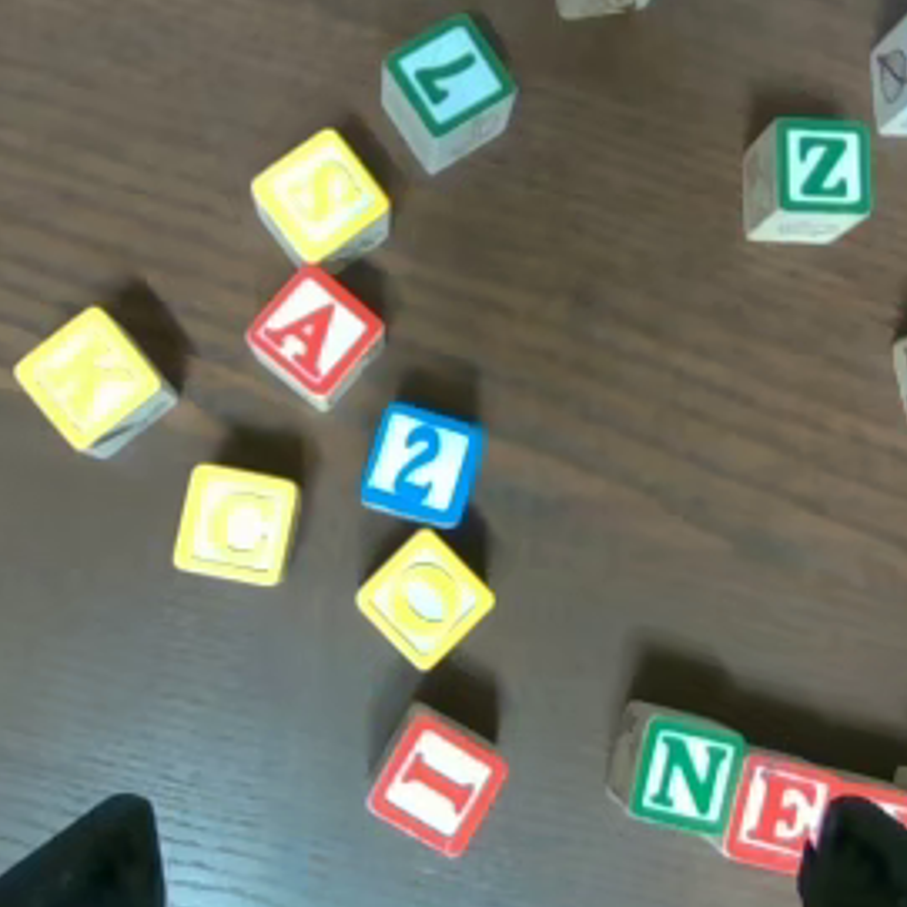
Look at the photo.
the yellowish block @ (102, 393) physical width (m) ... 0.03
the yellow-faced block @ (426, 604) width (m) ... 0.03
